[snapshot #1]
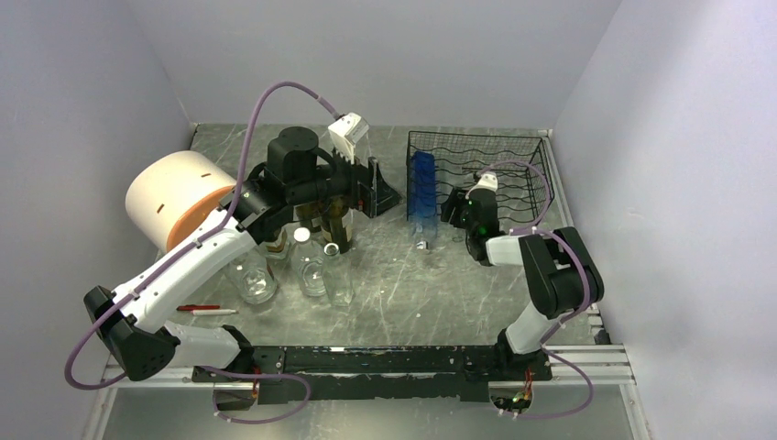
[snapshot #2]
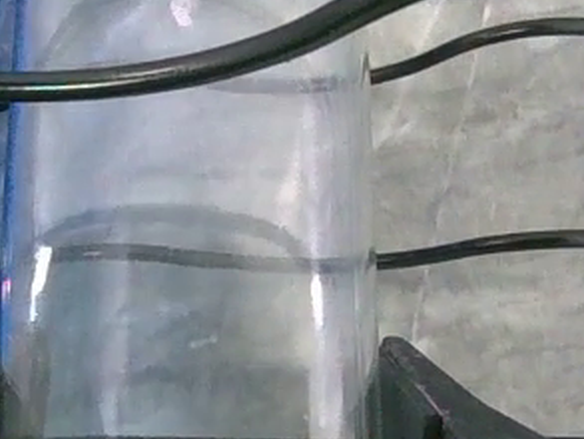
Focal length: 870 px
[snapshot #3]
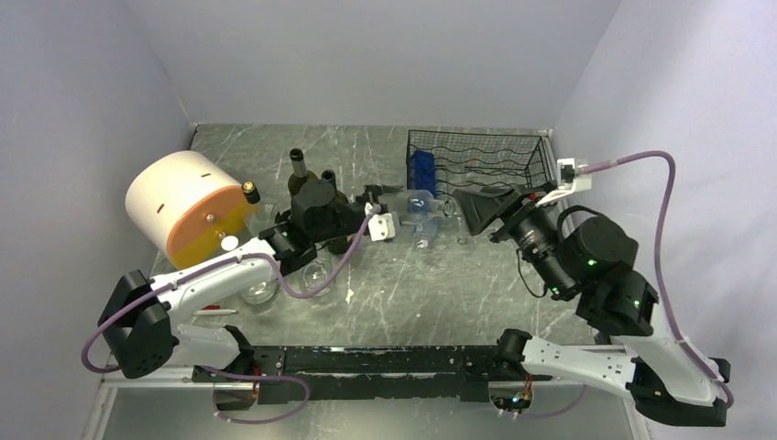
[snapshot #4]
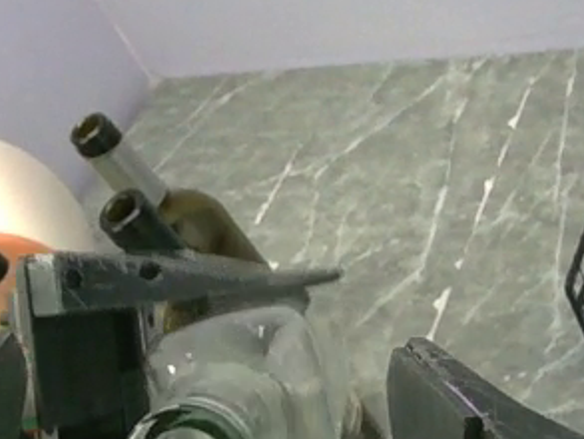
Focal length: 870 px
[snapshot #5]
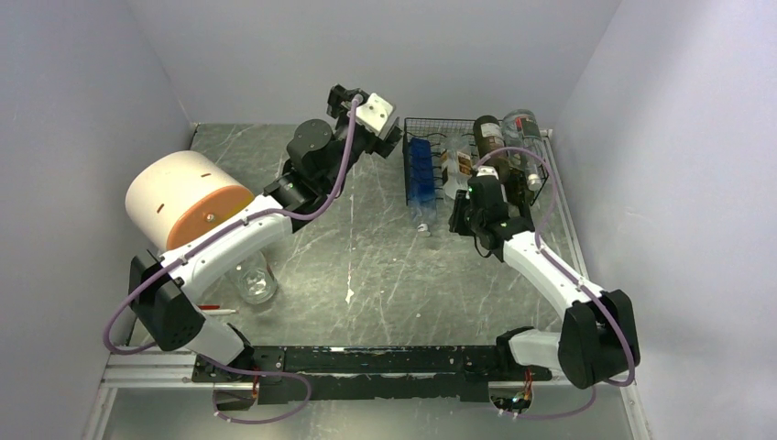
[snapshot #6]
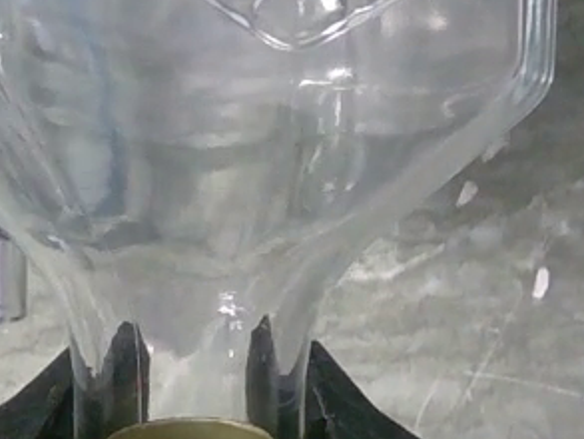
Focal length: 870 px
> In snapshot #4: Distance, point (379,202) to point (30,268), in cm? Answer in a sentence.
The Euclidean distance from point (379,202) to point (30,268) measures 53.6 centimeters.
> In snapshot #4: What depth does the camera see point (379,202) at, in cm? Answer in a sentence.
Point (379,202) is at a depth of 79.9 centimeters.
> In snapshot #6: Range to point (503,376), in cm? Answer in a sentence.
The z-distance from the camera to point (503,376) is 24.3 centimeters.
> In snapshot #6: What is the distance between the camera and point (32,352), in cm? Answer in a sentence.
The z-distance from the camera to point (32,352) is 26.0 centimeters.
